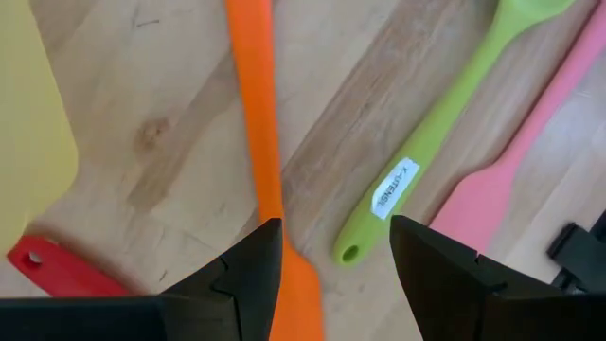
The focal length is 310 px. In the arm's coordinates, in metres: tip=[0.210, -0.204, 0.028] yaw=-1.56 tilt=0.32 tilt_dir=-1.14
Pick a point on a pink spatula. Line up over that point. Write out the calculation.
Pink spatula: pixel (482, 202)
Spot straight below the gripper: (309, 202)
Offset right in the image ≈ 0.091 m
Offset up in the image ≈ -0.006 m
Image right, in the arm's axes = (cos(yaw), sin(yaw)) = (cos(-1.56), sin(-1.56)) = (0.011, -1.000)
Image up, in the arm's axes = (-sin(yaw), cos(yaw)) = (1.000, 0.011)
Move = offset right * image right + offset up * image up = 0.091 * (0.011, -1.000) + (-0.006) * (1.000, 0.011) = (-0.005, -0.091) m
Target = tip + move = (0.210, -0.204) + (-0.005, -0.091) = (0.205, -0.295) m
Distance to move = sqrt((-0.005)^2 + (-0.091)^2) = 0.091 m
Lined up already (within 0.02 m)? 0.091 >= 0.02, so no
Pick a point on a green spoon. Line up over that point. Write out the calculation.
Green spoon: pixel (430, 134)
Spot straight below the gripper: (309, 202)
Offset right in the image ≈ 0.054 m
Offset up in the image ≈ 0.029 m
Image right, in the arm's axes = (cos(yaw), sin(yaw)) = (cos(-1.56), sin(-1.56)) = (0.011, -1.000)
Image up, in the arm's axes = (-sin(yaw), cos(yaw)) = (1.000, 0.011)
Move = offset right * image right + offset up * image up = 0.054 * (0.011, -1.000) + 0.029 * (1.000, 0.011) = (0.030, -0.054) m
Target = tip + move = (0.210, -0.204) + (0.030, -0.054) = (0.240, -0.258) m
Distance to move = sqrt(0.030^2 + (-0.054)^2) = 0.062 m
Lined up already (within 0.02 m)? 0.062 >= 0.02, so no
